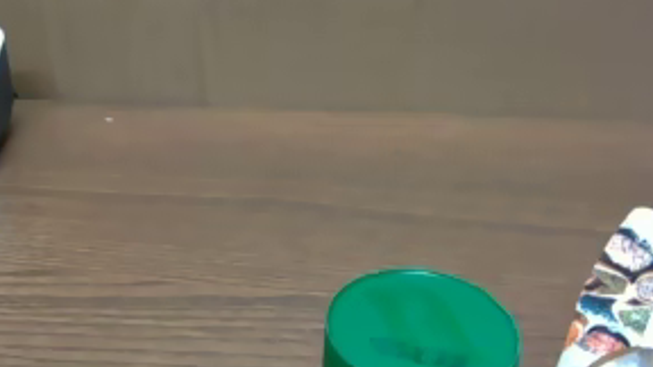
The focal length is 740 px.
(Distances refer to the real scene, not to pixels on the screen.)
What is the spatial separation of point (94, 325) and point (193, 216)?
117mm

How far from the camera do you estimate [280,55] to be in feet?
2.037

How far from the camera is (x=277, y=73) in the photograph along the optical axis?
2.062ft

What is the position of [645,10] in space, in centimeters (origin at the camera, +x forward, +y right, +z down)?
(58.0, 22.9, -12.8)

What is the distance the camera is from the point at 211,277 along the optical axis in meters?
0.425

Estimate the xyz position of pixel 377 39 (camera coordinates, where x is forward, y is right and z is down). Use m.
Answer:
(0.607, 0.039, -0.117)

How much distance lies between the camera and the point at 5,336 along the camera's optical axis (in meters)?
0.372

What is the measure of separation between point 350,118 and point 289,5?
0.106m

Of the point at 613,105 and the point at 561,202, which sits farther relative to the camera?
the point at 613,105

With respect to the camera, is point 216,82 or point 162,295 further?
point 216,82

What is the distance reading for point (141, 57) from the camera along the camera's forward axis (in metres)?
0.633

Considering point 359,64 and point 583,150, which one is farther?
point 359,64

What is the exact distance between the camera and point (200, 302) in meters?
0.403

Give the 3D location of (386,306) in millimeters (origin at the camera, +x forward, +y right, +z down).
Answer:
(274, 20, 44)

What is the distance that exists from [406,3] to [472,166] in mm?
141

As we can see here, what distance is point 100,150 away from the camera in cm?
56.4

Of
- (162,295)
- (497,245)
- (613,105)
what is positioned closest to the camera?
(162,295)

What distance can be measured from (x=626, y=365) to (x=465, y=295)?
5.5cm

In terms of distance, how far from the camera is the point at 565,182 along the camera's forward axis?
52.9 cm

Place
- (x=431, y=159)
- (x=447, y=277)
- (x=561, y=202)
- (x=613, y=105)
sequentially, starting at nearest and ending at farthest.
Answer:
(x=447, y=277), (x=561, y=202), (x=431, y=159), (x=613, y=105)

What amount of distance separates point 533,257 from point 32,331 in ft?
0.928

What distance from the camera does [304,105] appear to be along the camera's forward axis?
2.103 feet

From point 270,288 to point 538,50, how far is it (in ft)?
1.022
